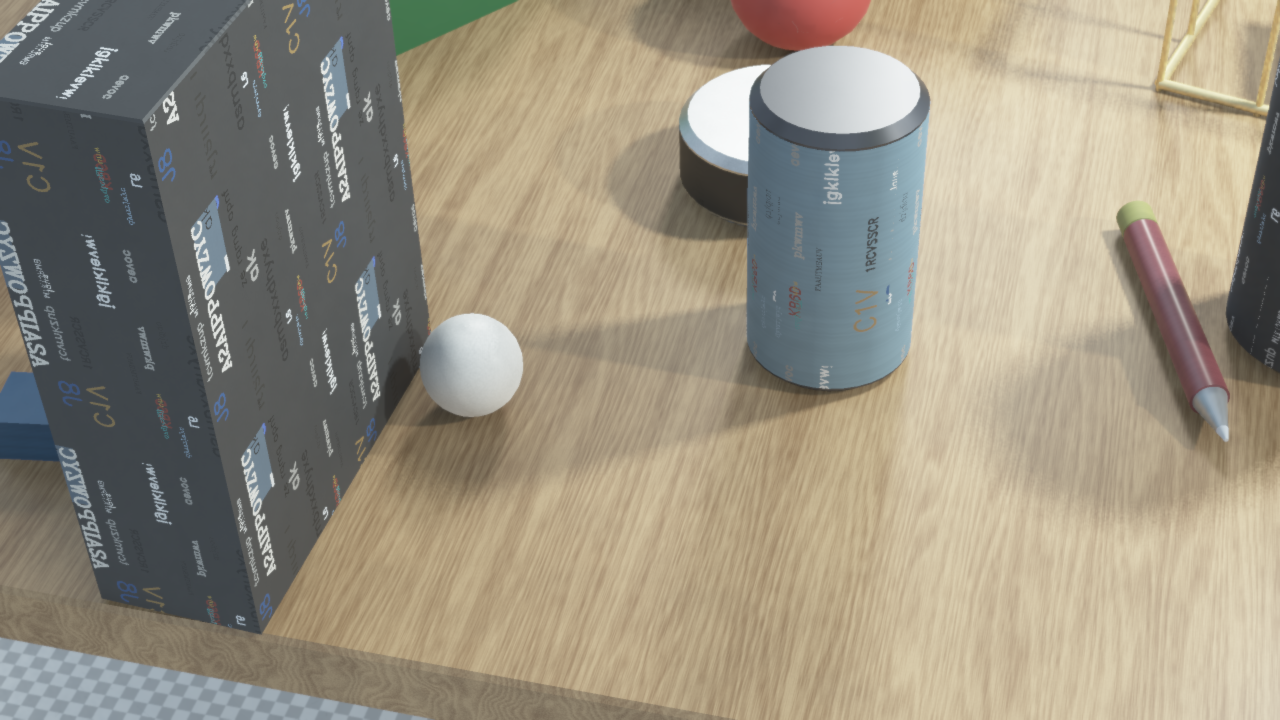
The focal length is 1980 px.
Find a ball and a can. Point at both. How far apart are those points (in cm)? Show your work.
Ball: at (471, 365), depth ~ 74.4 cm
Can: at (834, 215), depth ~ 71.6 cm
Offset in the image plane ~ 14.5 cm
Depth offset = 74.4 - 71.6 = 2.8 cm
Straight-line distance = sqrt(offset in the image plane**2 + depth offset**2) = sqrt(14.5**2 + 2.8**2) = 14.8 cm
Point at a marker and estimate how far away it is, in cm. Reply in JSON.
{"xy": [1175, 315], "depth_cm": 78.3}
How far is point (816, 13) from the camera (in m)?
0.927
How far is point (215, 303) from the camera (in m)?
0.610
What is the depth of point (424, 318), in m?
0.789
